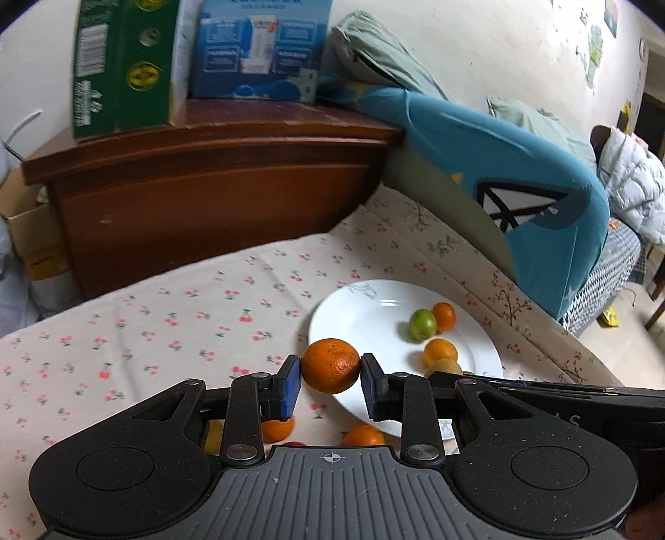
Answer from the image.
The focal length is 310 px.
Q1. Distance from camera to the surface at <502, 94>: does it exceed 2 meters?
a: Yes
b: No
A1. b: No

Q2. What is the distance between the camera and the surface at <373, 223>?
a: 0.246 meters
b: 0.432 meters
A2. b: 0.432 meters

Q3. At what distance from the camera does the surface at <416, 290> appear?
a: 0.373 meters
b: 0.199 meters
A3. a: 0.373 meters

Q4. I want to know how far the surface at <493, 148> is from the camera.
a: 0.563 meters
b: 0.290 meters
A4. b: 0.290 meters

